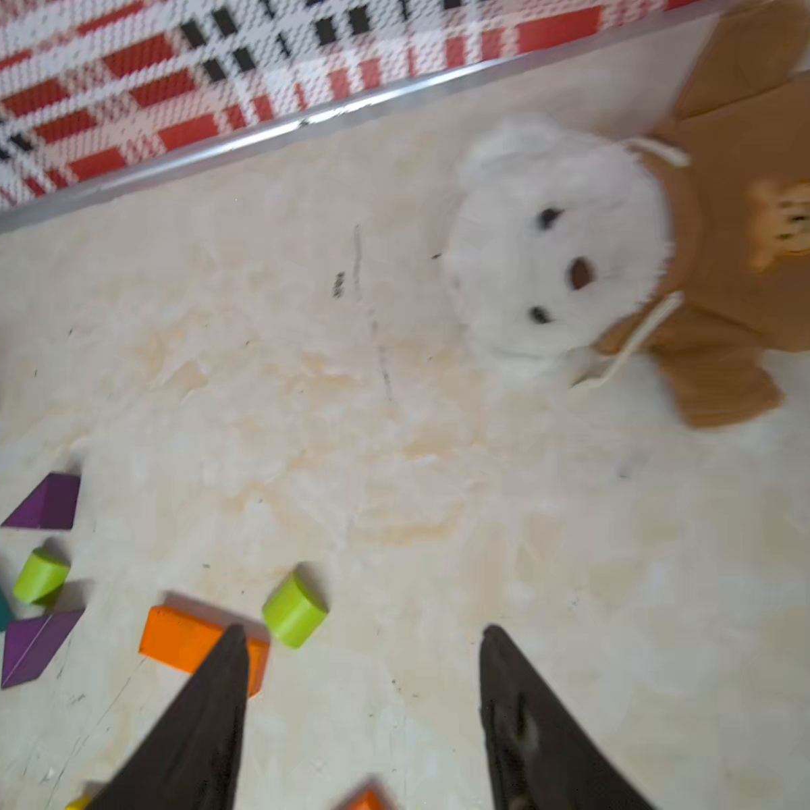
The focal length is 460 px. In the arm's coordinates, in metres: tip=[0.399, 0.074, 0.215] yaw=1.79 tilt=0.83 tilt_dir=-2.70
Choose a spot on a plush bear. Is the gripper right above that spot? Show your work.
Plush bear: pixel (726, 237)
Going straight down, the gripper lands at: (433, 603)
Offset right in the picture ≈ 0.154 m
Offset up in the picture ≈ 0.158 m
Picture right, in the arm's axes = (cos(yaw), sin(yaw)) = (cos(1.79), sin(1.79)) = (-0.217, 0.976)
Picture up, in the arm's axes = (-sin(yaw), cos(yaw)) = (-0.976, -0.217)
Move = offset right × picture right + offset up × picture up = 0.154 × (-0.217, 0.976) + 0.158 × (-0.976, -0.217) = (-0.188, 0.116) m
New position = tip + move = (0.399, 0.074) + (-0.188, 0.116) = (0.211, 0.190) m
Distance to move = √((-0.188)² + 0.116²) = 0.221 m
Lined up (within 0.02 m)? 0.221 ≥ 0.02, so no
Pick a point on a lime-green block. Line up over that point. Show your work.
Lime-green block: pixel (294, 611)
Going straight down, the gripper lands at: (433, 603)
Offset right in the picture ≈ -0.086 m
Offset up in the picture ≈ -0.006 m
Picture right, in the arm's axes = (cos(yaw), sin(yaw)) = (cos(1.79), sin(1.79)) = (-0.217, 0.976)
Picture up, in the arm's axes = (-sin(yaw), cos(yaw)) = (-0.976, -0.217)
Move = offset right × picture right + offset up × picture up = -0.086 × (-0.217, 0.976) + (-0.006) × (-0.976, -0.217) = (0.025, -0.083) m
New position = tip + move = (0.399, 0.074) + (0.025, -0.083) = (0.424, -0.009) m
Distance to move = √(0.025² + (-0.083)²) = 0.087 m
Already lined up (within 0.02 m)? 0.087 ≥ 0.02, so no
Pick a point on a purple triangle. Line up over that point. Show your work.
Purple triangle: pixel (33, 636)
Going straight down, the gripper lands at: (433, 603)
Offset right in the picture ≈ -0.283 m
Offset up in the picture ≈ -0.026 m
Picture right, in the arm's axes = (cos(yaw), sin(yaw)) = (cos(1.79), sin(1.79)) = (-0.217, 0.976)
Picture up, in the arm's axes = (-sin(yaw), cos(yaw)) = (-0.976, -0.217)
Move = offset right × picture right + offset up × picture up = -0.283 × (-0.217, 0.976) + (-0.026) × (-0.976, -0.217) = (0.087, -0.271) m
New position = tip + move = (0.399, 0.074) + (0.087, -0.271) = (0.486, -0.197) m
Distance to move = √(0.087² + (-0.271)²) = 0.285 m
Already lined up (within 0.02 m)? 0.285 ≥ 0.02, so no
